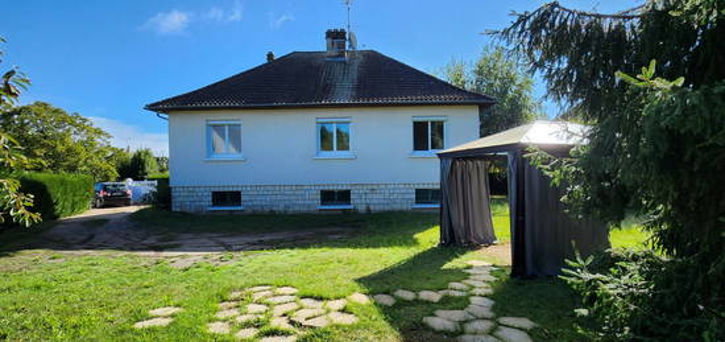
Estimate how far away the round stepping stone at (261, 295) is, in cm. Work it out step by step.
Opposite edges: (252, 298), (272, 291)
Physical span ≈ 26.7 cm
Apparent span = √((272 − 252)² + (298 − 291)²) = 21 px
Focal length ≈ 340 px
Distance from the camera = focal length × physical span ÷ apparent span = 340 × 26.7 ÷ 21 = 432.3 cm
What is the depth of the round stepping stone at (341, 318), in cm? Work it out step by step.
Opposite edges: (329, 318), (357, 318)
Physical span ≈ 29.3 cm
Apparent span = 357 − 329 = 28 px
Distance from the camera = focal length × physical span ÷ apparent span = 340 × 29.3 ÷ 28 = 355.8 cm
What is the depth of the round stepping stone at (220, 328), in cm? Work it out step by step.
Opposite edges: (207, 328), (231, 328)
Physical span ≈ 23.5 cm
Apparent span = 231 − 207 = 24 px
Distance from the camera = focal length × physical span ÷ apparent span = 340 × 23.5 ÷ 24 = 332.9 cm
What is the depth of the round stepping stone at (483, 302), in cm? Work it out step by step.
Opposite edges: (468, 299), (494, 303)
Physical span ≈ 31.5 cm
Apparent span = √((494 − 468)² + (303 − 299)²) = 26 px
Distance from the camera = focal length × physical span ÷ apparent span = 340 × 31.5 ÷ 26 = 411.9 cm
